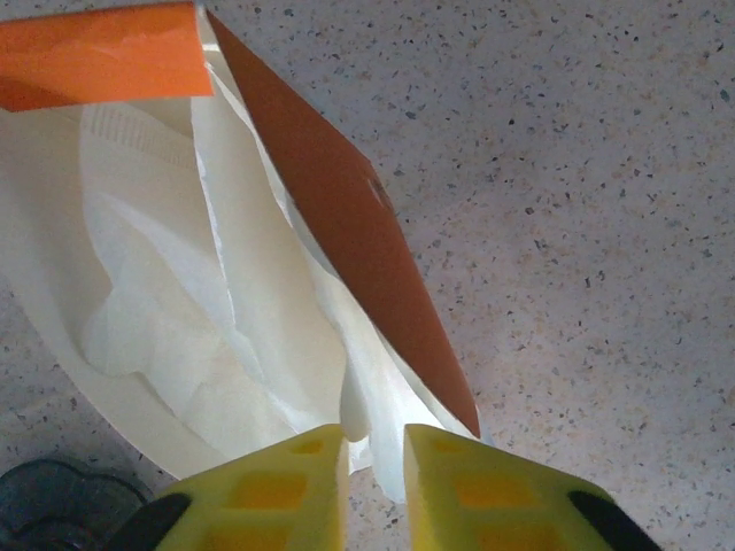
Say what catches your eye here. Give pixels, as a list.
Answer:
- white coffee filter (231, 323)

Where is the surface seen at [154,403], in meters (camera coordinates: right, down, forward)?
(-0.049, 0.028, 0.103)

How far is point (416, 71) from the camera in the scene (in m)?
0.20

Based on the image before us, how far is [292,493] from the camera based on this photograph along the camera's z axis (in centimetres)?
6.9

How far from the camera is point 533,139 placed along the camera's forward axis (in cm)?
19.6

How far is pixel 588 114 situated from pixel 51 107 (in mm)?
196

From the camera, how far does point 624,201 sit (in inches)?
7.59

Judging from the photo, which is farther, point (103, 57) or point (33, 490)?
point (33, 490)

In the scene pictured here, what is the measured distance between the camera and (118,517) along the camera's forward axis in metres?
0.19

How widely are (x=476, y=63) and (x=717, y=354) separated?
16.2 centimetres

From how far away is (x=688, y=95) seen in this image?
194mm

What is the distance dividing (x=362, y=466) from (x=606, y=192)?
0.16 m

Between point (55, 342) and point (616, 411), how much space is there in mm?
199

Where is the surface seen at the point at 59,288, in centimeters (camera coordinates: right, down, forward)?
(-5.9, 0.2, 8.5)

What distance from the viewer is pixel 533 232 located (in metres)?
0.19

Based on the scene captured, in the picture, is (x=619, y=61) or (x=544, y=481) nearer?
(x=544, y=481)

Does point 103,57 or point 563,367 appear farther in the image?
point 563,367

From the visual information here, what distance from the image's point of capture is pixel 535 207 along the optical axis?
0.19 metres
